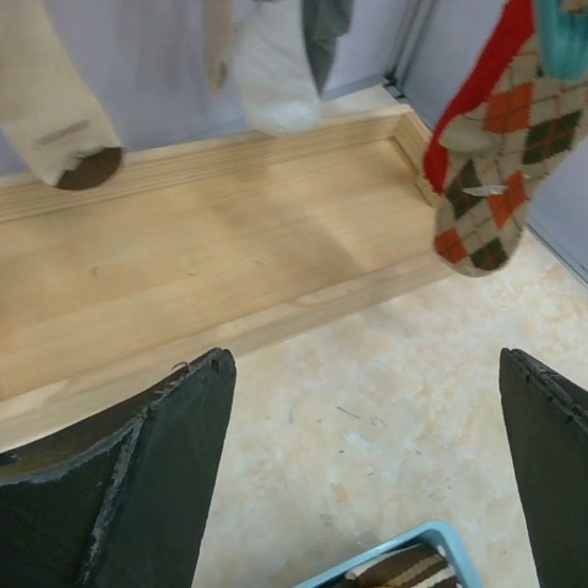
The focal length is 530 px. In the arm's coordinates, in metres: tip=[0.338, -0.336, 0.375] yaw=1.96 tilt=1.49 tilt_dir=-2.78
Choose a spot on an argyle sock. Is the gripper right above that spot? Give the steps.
Argyle sock: at (486, 172)
Going straight down, the gripper lands at: (260, 561)
Offset right in the image ≈ 0.114 m
Offset up in the image ≈ 0.217 m
Image right, in the arm's axes = (cos(yaw), sin(yaw)) = (cos(1.96), sin(1.96)) = (-0.379, 0.925)
Image up, in the arm's axes = (-sin(yaw), cos(yaw)) = (-0.925, -0.379)
Move = offset right * image right + offset up * image up = 0.114 * (-0.379, 0.925) + 0.217 * (-0.925, -0.379) = (-0.244, 0.023) m
New position = tip + move = (0.338, -0.336) + (-0.244, 0.023) = (0.094, -0.313) m
Length of the move = sqrt((-0.244)^2 + 0.023^2) = 0.245 m
Lined up (within 0.02 m)? 0.245 >= 0.02, so no
